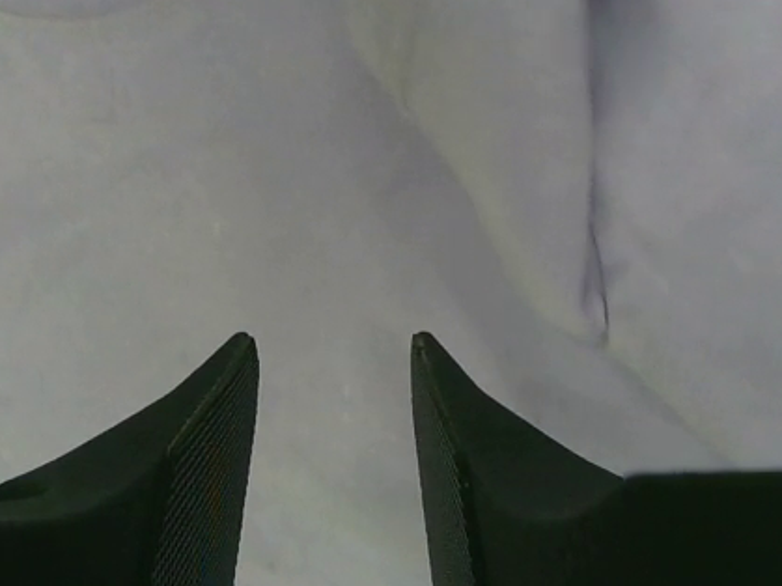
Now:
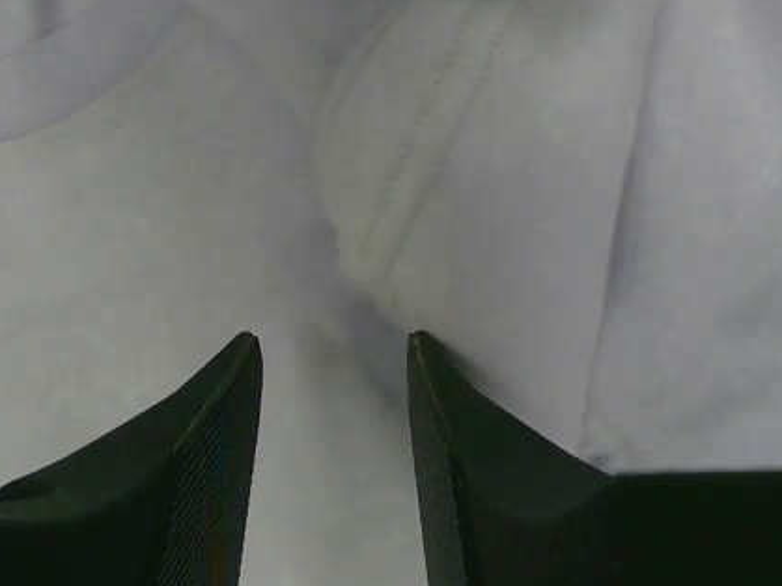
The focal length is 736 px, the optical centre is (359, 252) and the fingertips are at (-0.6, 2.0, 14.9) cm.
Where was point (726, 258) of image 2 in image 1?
[732, 75]
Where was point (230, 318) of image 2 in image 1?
[301, 159]
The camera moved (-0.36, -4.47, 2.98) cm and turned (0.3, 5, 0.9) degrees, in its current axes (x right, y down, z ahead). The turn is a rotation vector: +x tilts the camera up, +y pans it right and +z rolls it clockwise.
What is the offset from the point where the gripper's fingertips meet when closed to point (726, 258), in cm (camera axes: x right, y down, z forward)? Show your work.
Same point in image 1: (732, 75)
Lens distortion: small
Without the rotation = (732, 75) rotated by (-0.3, -5, -0.9) degrees = (651, 81)
Parallax in y = 81 − 258 = -177 px
Pixels from centre = 81 − 252 = -171 px
Depth = (focal length × move down − pixels from centre × move ahead) ÷ parallax = (736 × (-4.47) − (-171) × 2.98) ÷ (-177) = (-3289.92 − (-509.58)) ÷ (-177) = -2780.34 ÷ (-177) = 15.7 cm
Right of the camera = (x − centre x) × depth ÷ focal length = (726 − 359) × 15.7 ÷ 736 = 7.8 cm
Down from the camera = (y − centre y) × depth ÷ focal length = (258 − 252) × 15.7 ÷ 736 = 0.1 cm
From the fingertips = (right, down, depth) − fingertips = (7.8, 0.1, 15.7) − (-0.6, 2.0, 14.9) = (8.4, -1.9, 0.8) cm
Is that point where the fingertips would close? no
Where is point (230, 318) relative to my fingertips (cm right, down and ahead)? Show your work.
Same point in image 1: (301, 159)
Lens distortion: small
Without the rotation = (301, 159) rotated by (-0.3, -5, -0.9) degrees = (234, 163)
Parallax in y = 163 − 318 = -155 px
Pixels from centre = 163 − 252 = -89 px
Depth = (focal length × move down − pixels from centre × move ahead) ÷ parallax = (736 × (-4.47) − (-89) × 2.98) ÷ (-155) = (-3289.92 − (-265.22)) ÷ (-155) = -3024.7 ÷ (-155) = 19.5 cm
Right of the camera = (x − centre x) × depth ÷ focal length = (230 − 359) × 19.5 ÷ 736 = -3.4 cm
Down from the camera = (y − centre y) × depth ÷ focal length = (318 − 252) × 19.5 ÷ 736 = 1.7 cm
From the fingertips = (right, down, depth) − fingertips = (-3.4, 1.7, 19.5) − (-0.6, 2.0, 14.9) = (-2.8, -0.3, 4.6) cm
Is that point where the fingertips would close? no
